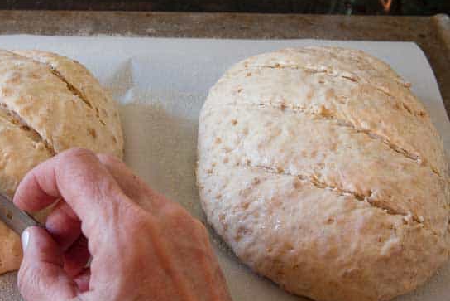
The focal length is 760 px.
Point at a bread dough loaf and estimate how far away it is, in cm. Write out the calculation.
Position in the image: (326, 174)
Edge pixels: (227, 72), (423, 281)
Span in the image = sqrt((423 - 227)**2 + (281 - 72)**2) = 287 px
Physical span ~ 20.6 cm
Depth = focal length * physical span / span in the image = 760 * 20.6 / 287 = 54.6 cm
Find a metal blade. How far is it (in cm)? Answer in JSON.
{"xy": [5, 208], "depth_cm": 50.9}
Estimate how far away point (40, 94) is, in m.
0.567
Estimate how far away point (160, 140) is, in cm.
64.6
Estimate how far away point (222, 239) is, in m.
0.568
